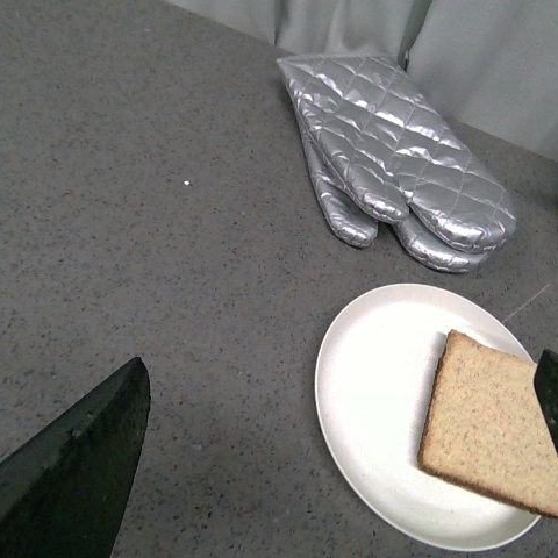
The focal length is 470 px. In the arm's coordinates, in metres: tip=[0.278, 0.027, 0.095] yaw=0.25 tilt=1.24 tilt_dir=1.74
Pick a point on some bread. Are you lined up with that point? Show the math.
Bread: at (486, 441)
Going straight down, the gripper lands at: (217, 552)
Gap right in the image ~ 0.173 m
Gap up in the image ~ 0.072 m
Image right, in the arm's axes = (cos(yaw), sin(yaw)) = (cos(0.25), sin(0.25)) = (0.969, 0.247)
Image up, in the arm's axes = (-sin(yaw), cos(yaw)) = (-0.247, 0.969)
Move = gap right * image right + gap up * image up = 0.173 * (0.969, 0.247) + 0.072 * (-0.247, 0.969) = (0.150, 0.112) m
New position = tip + move = (0.278, 0.027) + (0.150, 0.112) = (0.428, 0.139) m
Distance to move = sqrt(0.150**2 + 0.112**2) = 0.187 m
Lined up (within 0.02 m)? 0.187 >= 0.02, so no
